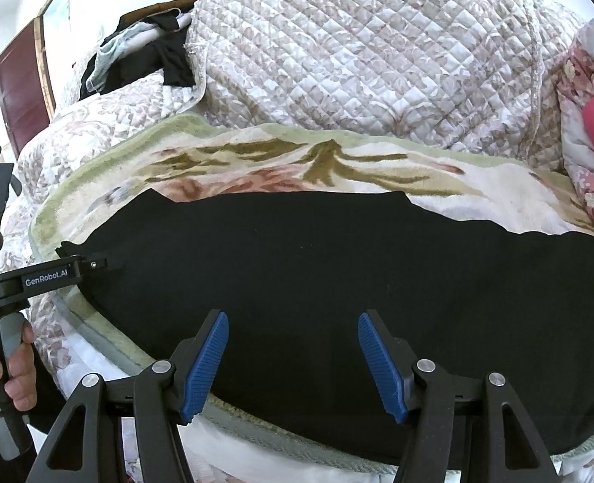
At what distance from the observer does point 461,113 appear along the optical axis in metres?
0.380

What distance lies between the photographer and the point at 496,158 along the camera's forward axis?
352 millimetres

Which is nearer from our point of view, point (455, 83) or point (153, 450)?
point (153, 450)

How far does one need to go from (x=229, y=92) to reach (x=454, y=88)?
0.486 m

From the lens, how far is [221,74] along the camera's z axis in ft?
1.643

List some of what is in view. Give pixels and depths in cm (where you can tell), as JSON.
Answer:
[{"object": "quilted floral bedspread", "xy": [357, 63], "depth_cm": 43.0}, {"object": "fleece blanket", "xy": [251, 156], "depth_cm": 41.3}, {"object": "dark red door", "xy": [19, 89]}]

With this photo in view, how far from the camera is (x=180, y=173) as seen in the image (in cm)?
35.9

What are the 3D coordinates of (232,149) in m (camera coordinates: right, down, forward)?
(-0.108, -0.155, 0.410)

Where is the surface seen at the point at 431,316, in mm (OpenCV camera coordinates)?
(87, 47, 146)

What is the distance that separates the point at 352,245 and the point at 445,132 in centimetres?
39.2

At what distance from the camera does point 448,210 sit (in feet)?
0.811

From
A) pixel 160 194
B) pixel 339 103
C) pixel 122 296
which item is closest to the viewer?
pixel 122 296

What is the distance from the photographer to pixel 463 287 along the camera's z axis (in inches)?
6.14

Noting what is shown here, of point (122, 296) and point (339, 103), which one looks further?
point (339, 103)

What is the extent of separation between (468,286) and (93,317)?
11.82 inches

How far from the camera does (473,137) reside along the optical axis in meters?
0.393

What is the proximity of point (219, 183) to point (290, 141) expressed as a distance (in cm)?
16.9

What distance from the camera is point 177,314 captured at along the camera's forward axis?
159 mm
